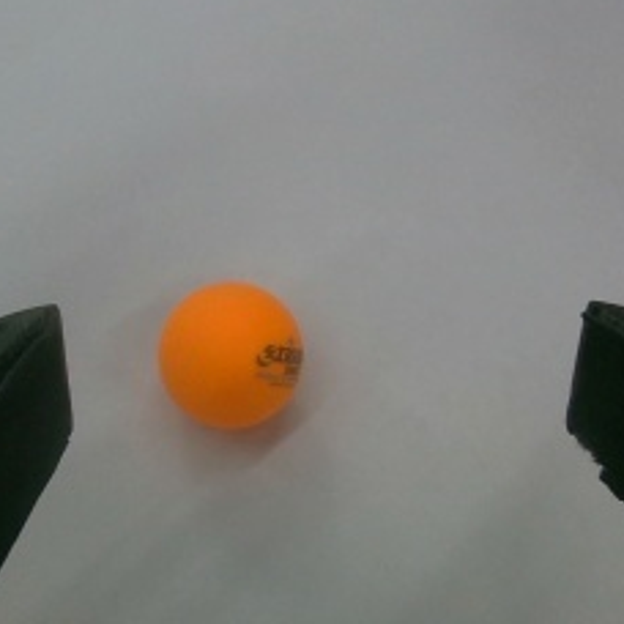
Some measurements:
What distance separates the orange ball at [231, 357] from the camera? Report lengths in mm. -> 148 mm.
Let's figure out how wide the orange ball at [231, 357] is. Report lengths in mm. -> 37 mm.
